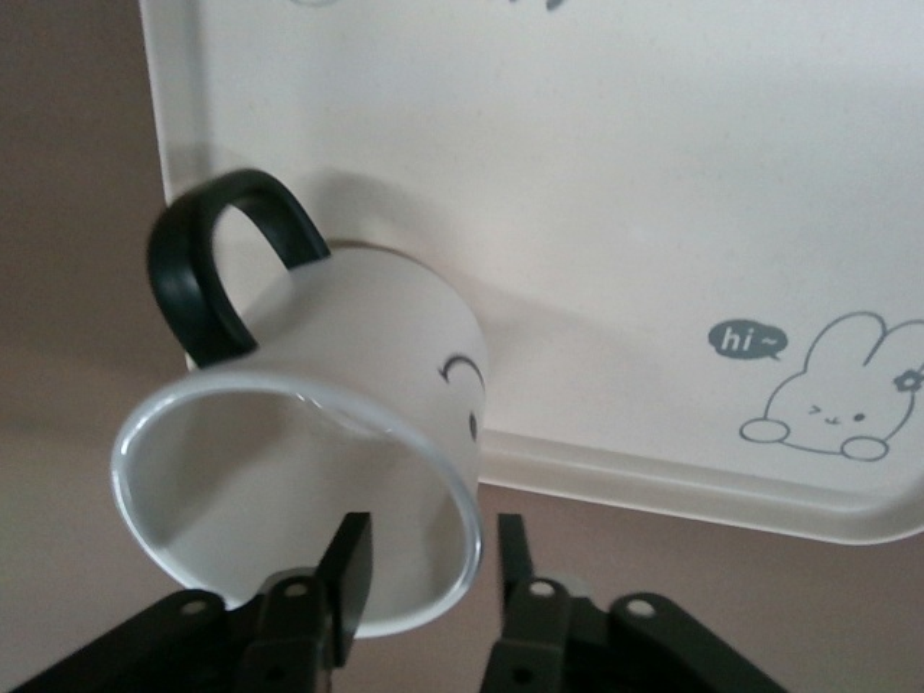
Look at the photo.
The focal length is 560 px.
How far apart are the fingertips and the tray at (607, 173), in m? Tell me briefly. The distance from the fingertips to the tray at (607, 173) is 0.129 m.
